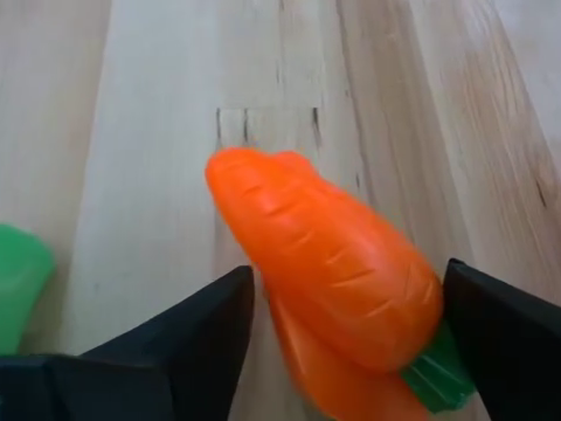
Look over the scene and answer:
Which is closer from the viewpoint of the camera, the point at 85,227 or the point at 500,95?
the point at 85,227

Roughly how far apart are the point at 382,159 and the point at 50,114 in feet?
0.370

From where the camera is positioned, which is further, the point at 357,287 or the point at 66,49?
the point at 66,49

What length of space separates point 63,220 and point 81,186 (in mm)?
12

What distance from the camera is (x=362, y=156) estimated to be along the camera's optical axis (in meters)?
0.129

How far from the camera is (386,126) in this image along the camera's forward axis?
0.134m

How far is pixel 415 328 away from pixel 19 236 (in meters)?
0.102

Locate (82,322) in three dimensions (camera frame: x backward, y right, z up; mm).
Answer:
(-108, -54, -31)

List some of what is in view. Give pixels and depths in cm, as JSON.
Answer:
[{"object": "carrot", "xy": [331, 281], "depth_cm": 8.5}]

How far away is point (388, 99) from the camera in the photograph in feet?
0.454

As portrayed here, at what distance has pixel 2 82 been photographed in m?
0.136

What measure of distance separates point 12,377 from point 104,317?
0.251ft

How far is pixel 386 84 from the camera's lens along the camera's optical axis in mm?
141

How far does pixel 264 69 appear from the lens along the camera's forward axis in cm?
14.2

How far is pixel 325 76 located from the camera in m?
0.141

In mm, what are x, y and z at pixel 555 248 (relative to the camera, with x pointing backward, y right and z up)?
(-119, 92, -13)

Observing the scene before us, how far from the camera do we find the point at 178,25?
148mm

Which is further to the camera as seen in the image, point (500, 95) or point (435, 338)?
point (500, 95)
